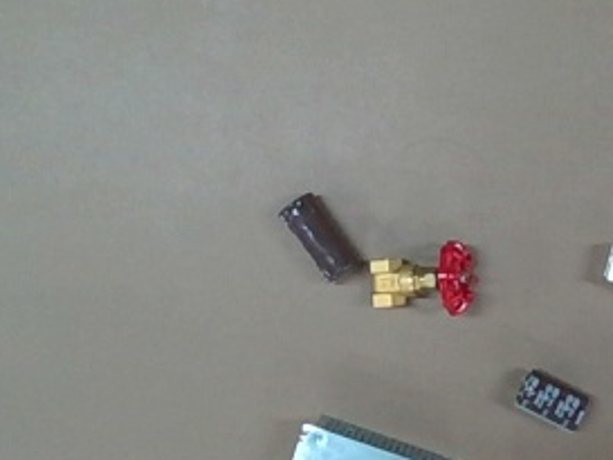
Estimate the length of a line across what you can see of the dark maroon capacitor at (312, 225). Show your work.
True size ≈ 6.3 cm
Edges: (295, 199), (346, 273)
Apparent size = sqrt((346 - 295)^2 + (273 - 199)^2) = 90 px
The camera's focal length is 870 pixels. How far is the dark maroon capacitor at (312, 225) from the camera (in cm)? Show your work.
Distance from the camera = focal length * true size / apparent size = 870 * 6.3 / 90 = 60.9 cm
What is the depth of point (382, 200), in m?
0.635
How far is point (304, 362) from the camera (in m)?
0.652
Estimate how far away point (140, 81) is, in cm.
63.3
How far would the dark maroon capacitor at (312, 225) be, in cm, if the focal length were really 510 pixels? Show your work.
Distance from the camera = focal length * true size / apparent size = 510 * 6.3 / 90 = 35.7 cm
